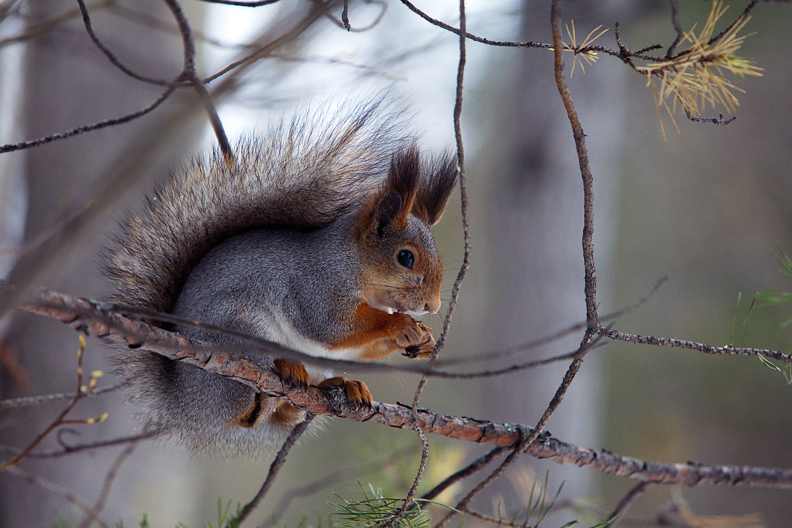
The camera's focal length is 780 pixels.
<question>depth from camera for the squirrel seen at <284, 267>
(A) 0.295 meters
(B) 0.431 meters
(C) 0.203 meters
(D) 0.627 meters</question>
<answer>B</answer>
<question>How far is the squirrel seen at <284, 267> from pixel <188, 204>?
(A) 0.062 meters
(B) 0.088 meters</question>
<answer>A</answer>
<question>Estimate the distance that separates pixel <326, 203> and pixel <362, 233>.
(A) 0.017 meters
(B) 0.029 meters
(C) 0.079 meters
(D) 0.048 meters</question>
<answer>B</answer>
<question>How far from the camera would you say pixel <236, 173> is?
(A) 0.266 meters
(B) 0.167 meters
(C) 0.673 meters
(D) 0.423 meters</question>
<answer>D</answer>
